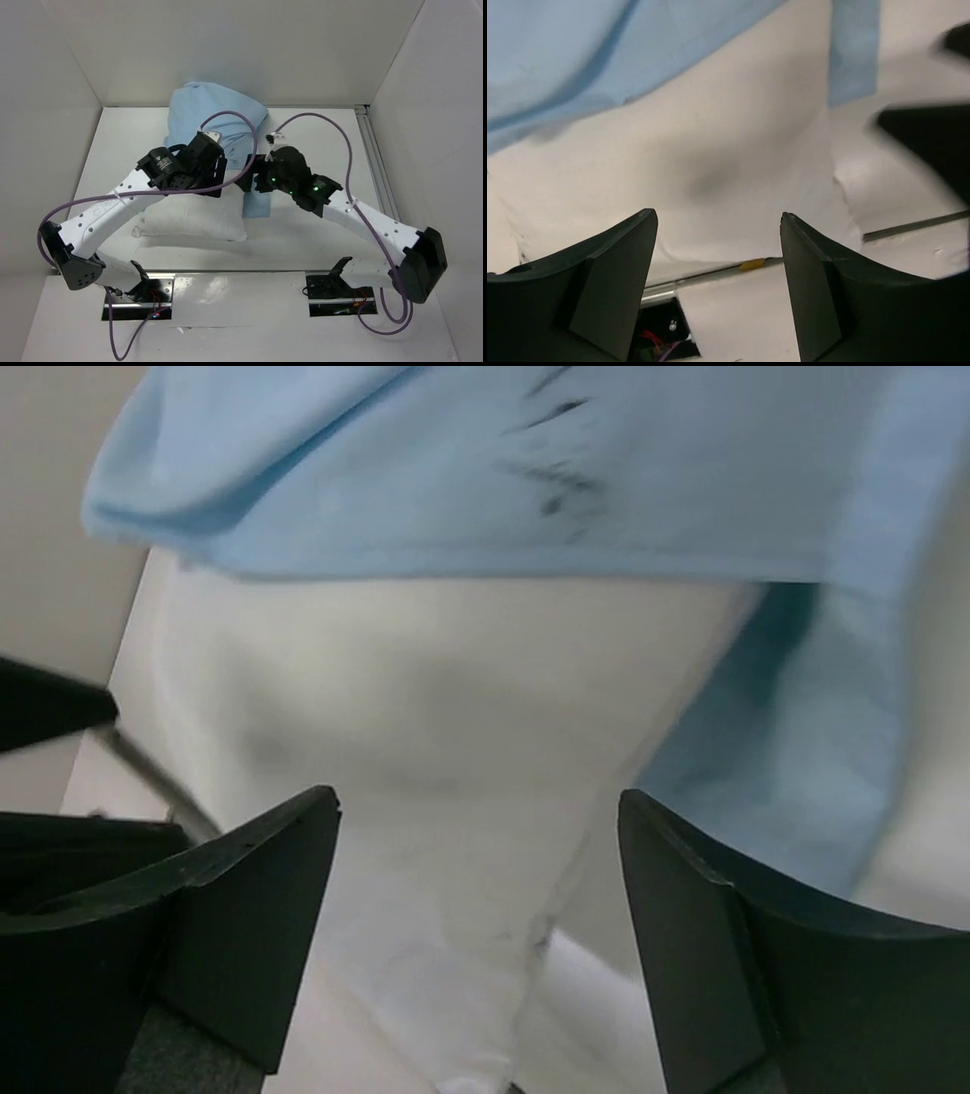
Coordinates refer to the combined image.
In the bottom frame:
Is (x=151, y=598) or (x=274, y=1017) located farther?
(x=151, y=598)

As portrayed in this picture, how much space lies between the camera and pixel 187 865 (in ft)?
0.305

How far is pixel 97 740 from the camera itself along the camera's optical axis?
2.103 feet

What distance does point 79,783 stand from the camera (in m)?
0.651

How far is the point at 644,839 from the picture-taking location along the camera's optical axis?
12.2 cm

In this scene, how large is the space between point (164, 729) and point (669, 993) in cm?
59.8

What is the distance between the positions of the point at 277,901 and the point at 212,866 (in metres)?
0.022

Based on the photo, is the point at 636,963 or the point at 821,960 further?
the point at 636,963

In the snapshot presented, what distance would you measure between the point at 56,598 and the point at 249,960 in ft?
2.158

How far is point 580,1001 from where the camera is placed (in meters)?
0.335

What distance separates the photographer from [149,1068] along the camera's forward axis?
0.074 metres

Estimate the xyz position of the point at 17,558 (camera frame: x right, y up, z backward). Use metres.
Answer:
(-0.455, 0.157, -0.556)

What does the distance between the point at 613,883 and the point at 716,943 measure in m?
0.258

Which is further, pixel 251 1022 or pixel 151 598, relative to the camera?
pixel 151 598

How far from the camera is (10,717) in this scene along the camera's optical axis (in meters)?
0.188

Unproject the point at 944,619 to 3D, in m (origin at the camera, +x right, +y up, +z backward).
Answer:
(0.198, 0.047, -0.260)

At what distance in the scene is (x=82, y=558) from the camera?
0.597m
